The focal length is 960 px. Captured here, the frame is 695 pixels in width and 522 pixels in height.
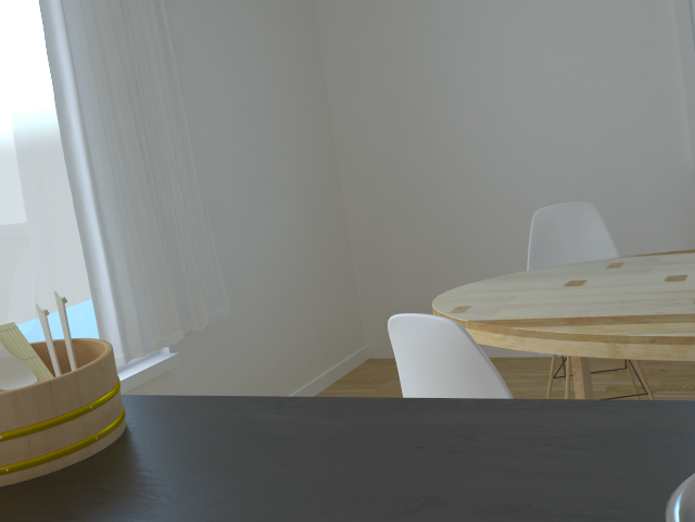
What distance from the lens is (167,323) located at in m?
3.78

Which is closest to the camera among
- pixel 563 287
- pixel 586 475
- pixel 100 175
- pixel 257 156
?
pixel 586 475

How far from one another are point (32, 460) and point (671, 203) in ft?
12.4

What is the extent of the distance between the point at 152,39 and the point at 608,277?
2.03 metres

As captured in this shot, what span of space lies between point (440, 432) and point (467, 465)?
0.14 metres

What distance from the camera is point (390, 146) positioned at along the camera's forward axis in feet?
17.1

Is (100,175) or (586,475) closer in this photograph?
(586,475)

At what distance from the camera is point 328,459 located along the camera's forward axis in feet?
4.46

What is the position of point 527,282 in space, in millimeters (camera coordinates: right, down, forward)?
(635, 73, 3421)

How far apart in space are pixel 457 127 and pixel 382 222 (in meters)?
0.69

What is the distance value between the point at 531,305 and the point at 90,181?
1650 mm

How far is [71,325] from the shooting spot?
11.9 ft

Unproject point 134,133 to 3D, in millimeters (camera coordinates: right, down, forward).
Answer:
(-828, -495, 3694)

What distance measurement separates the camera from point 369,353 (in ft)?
18.2

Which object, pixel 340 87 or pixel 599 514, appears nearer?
pixel 599 514

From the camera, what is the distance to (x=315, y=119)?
17.0ft

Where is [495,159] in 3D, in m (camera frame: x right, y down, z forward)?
(0.77, -0.53, 4.96)

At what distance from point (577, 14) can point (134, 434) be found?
366 centimetres

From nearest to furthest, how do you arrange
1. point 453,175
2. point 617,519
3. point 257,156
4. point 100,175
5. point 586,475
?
point 617,519
point 586,475
point 100,175
point 257,156
point 453,175

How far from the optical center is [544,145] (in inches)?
190

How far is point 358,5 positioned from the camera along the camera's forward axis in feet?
16.8

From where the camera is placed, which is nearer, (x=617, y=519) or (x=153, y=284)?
(x=617, y=519)

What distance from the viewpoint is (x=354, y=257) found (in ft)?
17.9
